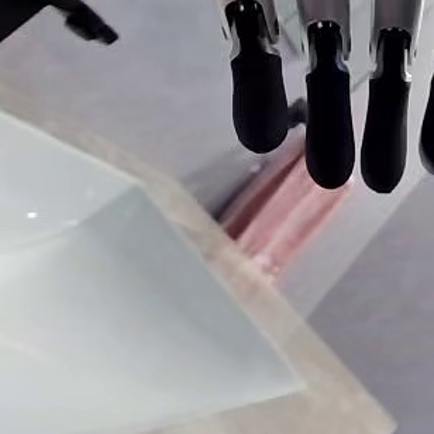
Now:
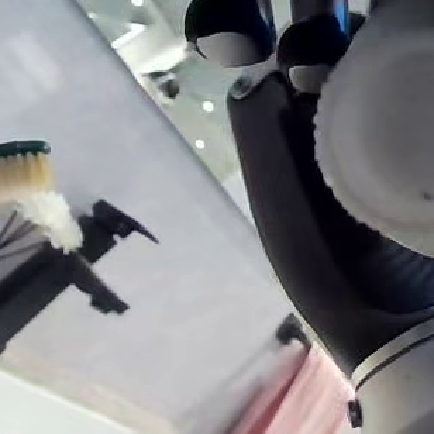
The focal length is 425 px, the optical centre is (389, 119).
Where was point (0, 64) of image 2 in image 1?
out of view
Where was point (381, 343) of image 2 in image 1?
out of view
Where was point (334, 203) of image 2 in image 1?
out of view
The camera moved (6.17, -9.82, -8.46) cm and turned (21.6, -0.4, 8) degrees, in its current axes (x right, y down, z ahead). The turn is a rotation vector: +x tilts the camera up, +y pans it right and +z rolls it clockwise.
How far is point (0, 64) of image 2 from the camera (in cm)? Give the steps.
Match in image 1: out of view, so can't triangulate
Depth by eye ≈ 48.0 cm
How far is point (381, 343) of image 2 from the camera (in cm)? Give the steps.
Match in image 1: out of view, so can't triangulate
Depth by eye ≈ 16.8 cm
